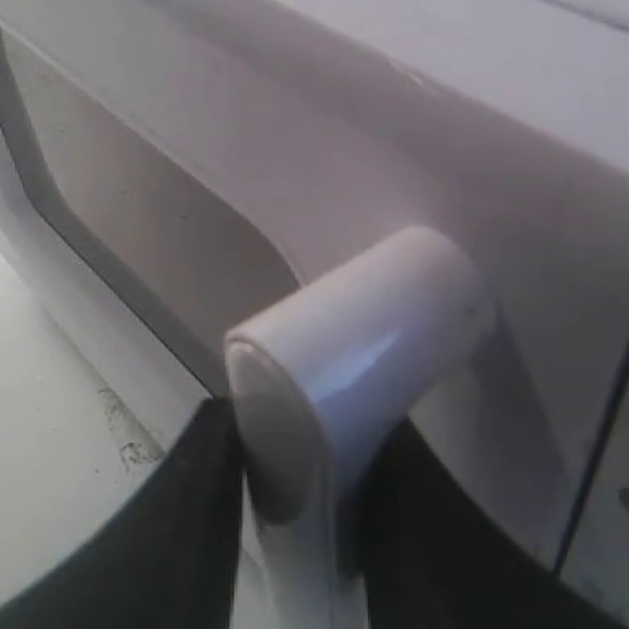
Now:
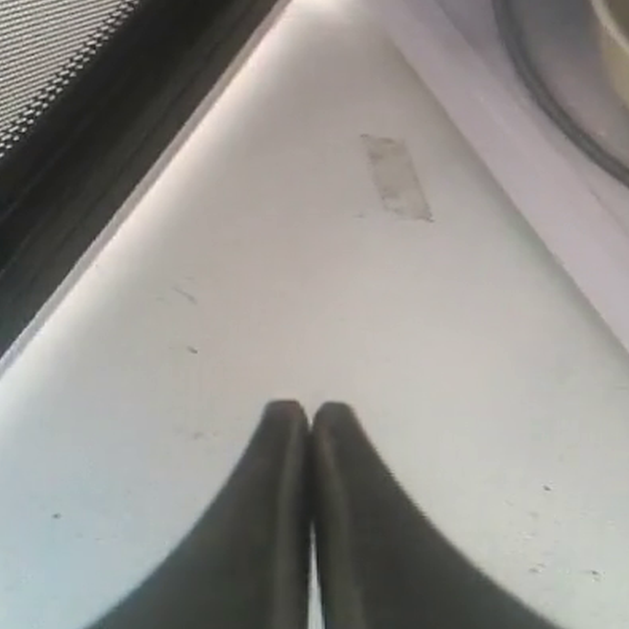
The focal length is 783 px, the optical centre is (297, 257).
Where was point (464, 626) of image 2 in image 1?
on the gripper
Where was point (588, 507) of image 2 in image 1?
out of view
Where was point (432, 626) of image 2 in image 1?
on the gripper
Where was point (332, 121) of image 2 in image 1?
[69, 380]
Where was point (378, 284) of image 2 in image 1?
hidden
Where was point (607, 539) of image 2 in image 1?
out of view
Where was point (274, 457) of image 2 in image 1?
on the gripper
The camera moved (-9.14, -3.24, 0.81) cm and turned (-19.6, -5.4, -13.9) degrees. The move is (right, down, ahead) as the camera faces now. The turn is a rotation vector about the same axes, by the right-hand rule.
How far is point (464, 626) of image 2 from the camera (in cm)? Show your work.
Same point in image 1: it moves with the camera, so can't triangulate
Depth by eye ≈ 6.6 cm
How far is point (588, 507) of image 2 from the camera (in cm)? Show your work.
Same point in image 1: out of view, so can't triangulate
Depth by eye ≈ 31.1 cm
